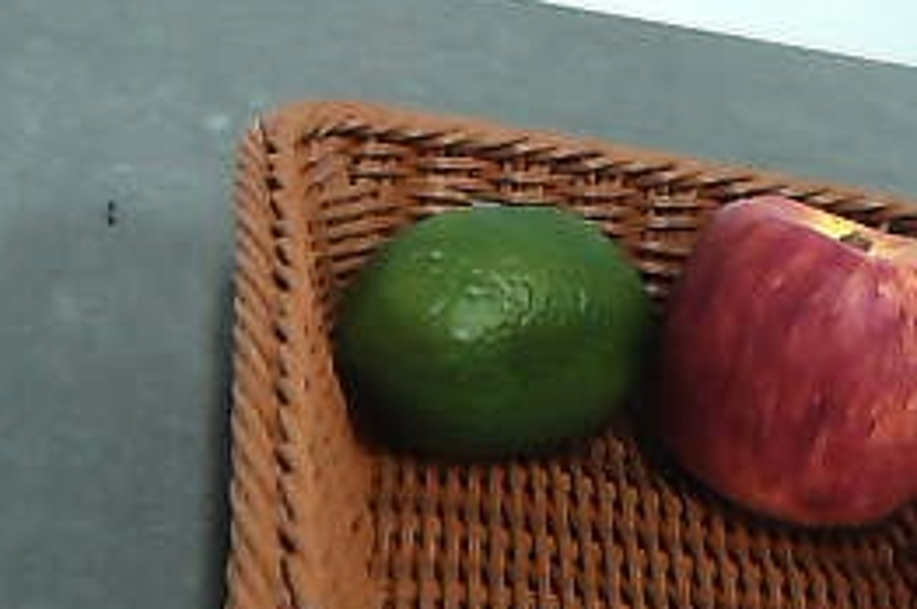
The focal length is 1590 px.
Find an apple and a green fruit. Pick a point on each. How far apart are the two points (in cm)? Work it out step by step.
Apple: pixel (820, 334), depth ≈ 34.0 cm
Green fruit: pixel (495, 323), depth ≈ 34.3 cm
Difference across the image ≈ 6.9 cm
Depth difference = 34.3 − 34.0 = 0.3 cm
Total distance = √(difference across the image² + depth difference²) = √(6.9² + 0.3²) = 6.9 cm
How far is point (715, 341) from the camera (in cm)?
35.4
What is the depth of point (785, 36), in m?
0.755
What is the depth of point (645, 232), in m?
0.419
